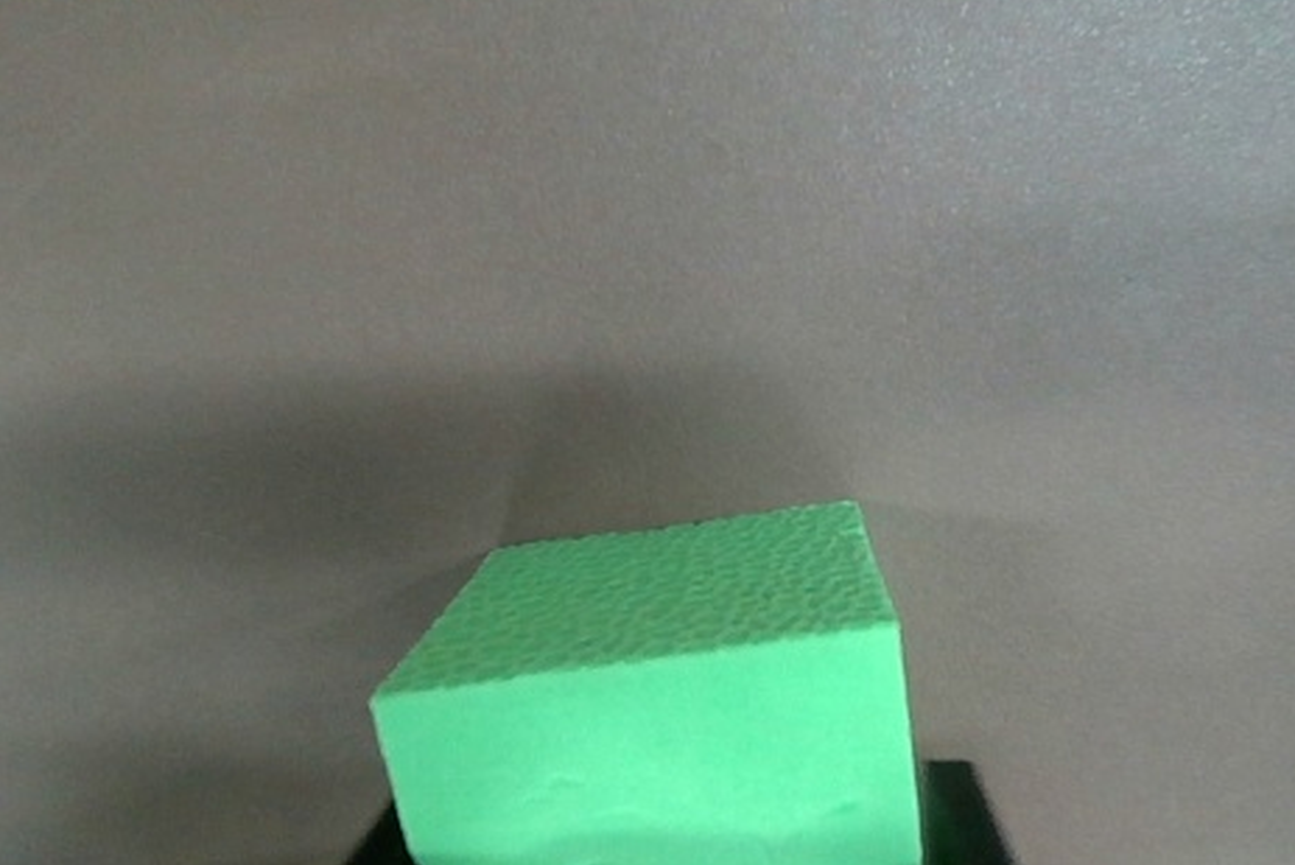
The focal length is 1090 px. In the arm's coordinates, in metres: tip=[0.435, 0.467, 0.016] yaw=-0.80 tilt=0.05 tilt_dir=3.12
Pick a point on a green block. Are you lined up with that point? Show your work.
Green block: at (650, 743)
Where the gripper would land: (693, 804)
Gap right in the image ≈ -0.001 m
Gap up in the image ≈ 0.029 m
Image right, in the arm's axes = (cos(yaw), sin(yaw)) = (cos(-0.80), sin(-0.80)) = (0.697, -0.717)
Image up, in the arm's axes = (-sin(yaw), cos(yaw)) = (0.717, 0.697)
Move = gap right × image right + gap up × image up = -0.001 × (0.697, -0.717) + 0.029 × (0.717, 0.697) = (0.020, 0.021) m
Goal = tip + move = (0.435, 0.467) + (0.020, 0.021) = (0.455, 0.488) m
Distance to move = √(0.020² + 0.021²) = 0.029 m
Lined up (within 0.02 m)? 0.029 ≥ 0.02, so no
